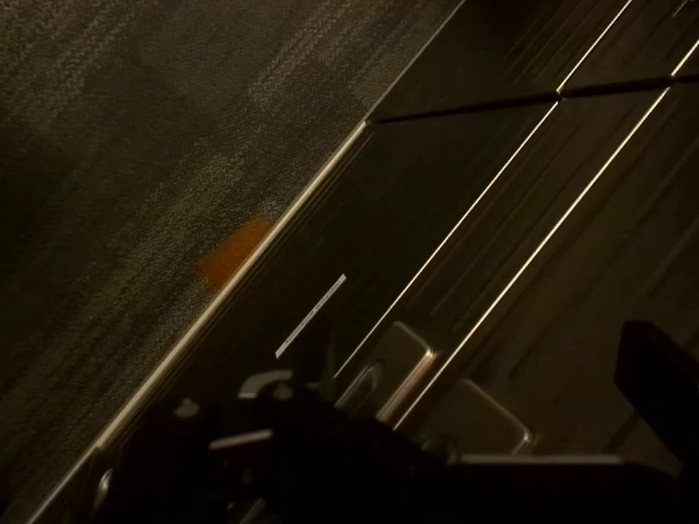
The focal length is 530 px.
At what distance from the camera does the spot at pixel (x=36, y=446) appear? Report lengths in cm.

89.4 cm

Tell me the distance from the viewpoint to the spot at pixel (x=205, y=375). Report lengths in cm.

58.7 cm

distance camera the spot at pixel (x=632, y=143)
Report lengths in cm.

26.4 cm

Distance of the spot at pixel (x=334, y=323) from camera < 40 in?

yes

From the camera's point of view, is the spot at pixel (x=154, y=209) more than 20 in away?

yes

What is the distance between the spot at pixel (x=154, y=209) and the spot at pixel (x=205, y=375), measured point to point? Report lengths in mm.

388 mm

